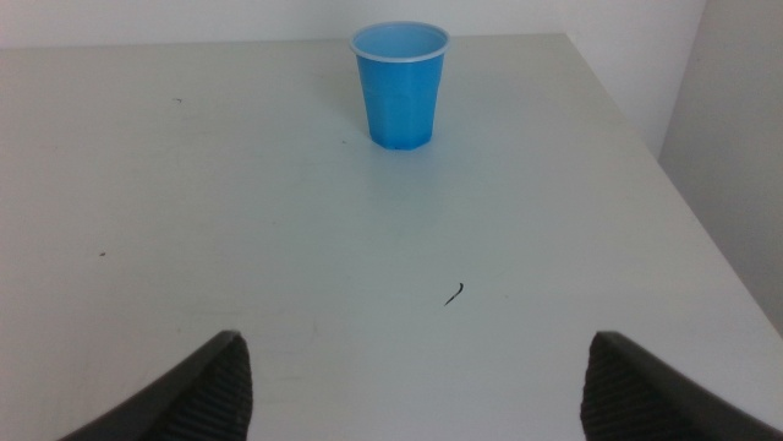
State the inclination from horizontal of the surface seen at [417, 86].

Approximately 77°.

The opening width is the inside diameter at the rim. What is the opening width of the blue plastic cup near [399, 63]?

Approximately 2.5 inches.

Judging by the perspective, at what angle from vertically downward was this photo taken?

Approximately 52°.

